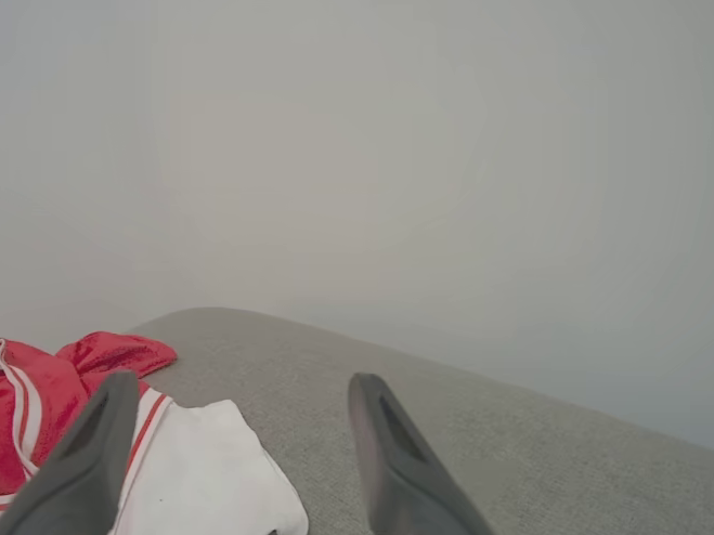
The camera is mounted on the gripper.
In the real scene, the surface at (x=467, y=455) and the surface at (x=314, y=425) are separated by 93 millimetres, point to point.
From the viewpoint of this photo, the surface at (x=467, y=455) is 330 millimetres away.
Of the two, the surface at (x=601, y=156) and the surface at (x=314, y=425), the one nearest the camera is the surface at (x=314, y=425).
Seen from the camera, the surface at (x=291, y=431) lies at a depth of 343 millimetres.
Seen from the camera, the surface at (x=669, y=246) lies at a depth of 421 millimetres.
